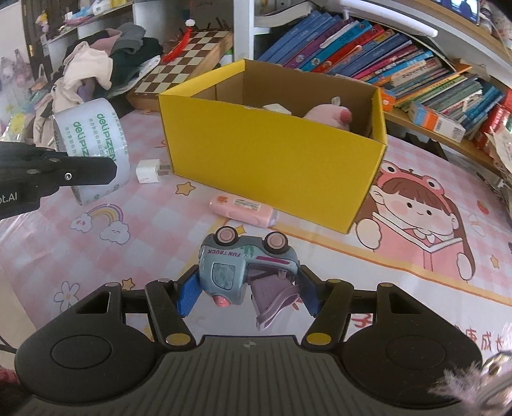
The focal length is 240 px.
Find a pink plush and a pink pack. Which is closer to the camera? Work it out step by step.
Pink plush: at (326, 116), depth ~ 30.0 cm
Pink pack: at (242, 208), depth ~ 25.1 cm
Depths: 25.1 < 30.0
Closer: pink pack
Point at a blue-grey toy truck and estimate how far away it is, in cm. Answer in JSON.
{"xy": [243, 265], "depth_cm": 11.8}
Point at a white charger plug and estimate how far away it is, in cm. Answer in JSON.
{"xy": [147, 171], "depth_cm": 28.8}
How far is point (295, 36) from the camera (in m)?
0.444
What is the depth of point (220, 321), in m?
0.187
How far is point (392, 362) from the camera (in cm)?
4.1
